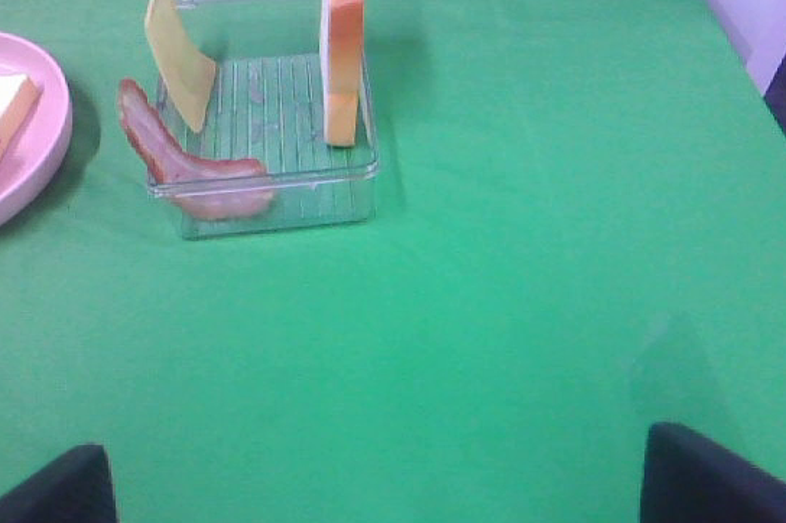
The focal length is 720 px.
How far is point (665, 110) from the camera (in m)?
0.49
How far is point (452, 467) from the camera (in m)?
0.35
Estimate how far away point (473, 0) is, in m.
0.57
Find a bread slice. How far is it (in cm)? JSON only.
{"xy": [343, 126], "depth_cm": 46.6}
